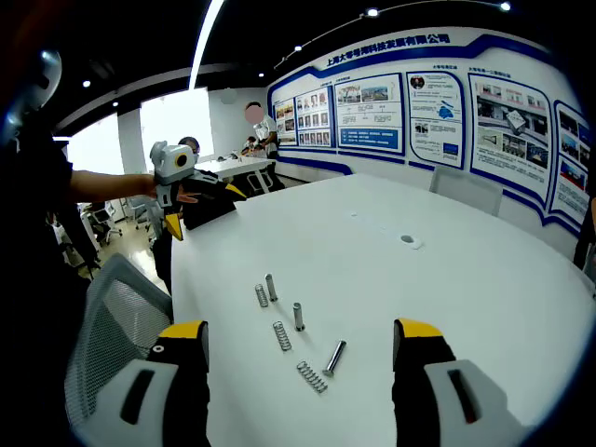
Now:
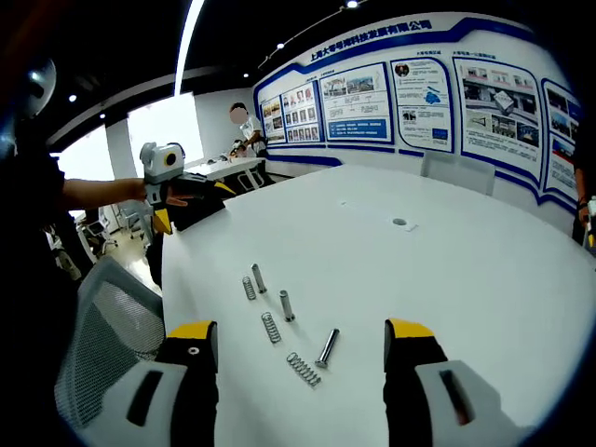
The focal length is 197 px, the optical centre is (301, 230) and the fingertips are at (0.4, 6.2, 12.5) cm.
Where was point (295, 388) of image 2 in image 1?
[303, 394]
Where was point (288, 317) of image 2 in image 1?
[298, 326]
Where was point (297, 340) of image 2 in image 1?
[306, 349]
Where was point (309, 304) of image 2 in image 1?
[318, 312]
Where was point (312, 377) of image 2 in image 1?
[320, 385]
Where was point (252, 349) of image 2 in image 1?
[263, 356]
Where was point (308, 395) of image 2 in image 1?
[315, 401]
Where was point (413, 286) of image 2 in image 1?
[416, 302]
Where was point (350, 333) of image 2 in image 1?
[356, 345]
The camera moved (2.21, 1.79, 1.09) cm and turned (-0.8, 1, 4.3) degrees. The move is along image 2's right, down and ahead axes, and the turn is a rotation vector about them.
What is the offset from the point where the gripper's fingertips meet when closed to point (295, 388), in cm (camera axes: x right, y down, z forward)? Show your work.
In image 1: (303, 394)
Lens distortion: too large to triangulate
Estimated depth ≈ 17.8 cm
Right of the camera ≈ -0.7 cm
Down from the camera ≈ 18.9 cm
From the fingertips = (right, down, depth) - fingertips = (-0.7, 18.9, 17.8) - (0.4, 6.2, 12.5) = (-1.1, 12.7, 5.3) cm
Between the fingers? no
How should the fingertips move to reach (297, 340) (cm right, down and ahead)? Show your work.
In image 1: (306, 349)
Lens distortion: too large to triangulate
Estimated depth ≈ 24.3 cm
Right of the camera ≈ -0.6 cm
Down from the camera ≈ 15.3 cm
From the fingertips = (right, down, depth) - fingertips = (-0.6, 15.3, 24.3) - (0.4, 6.2, 12.5) = (-1.0, 9.1, 11.8) cm
Between the fingers? no
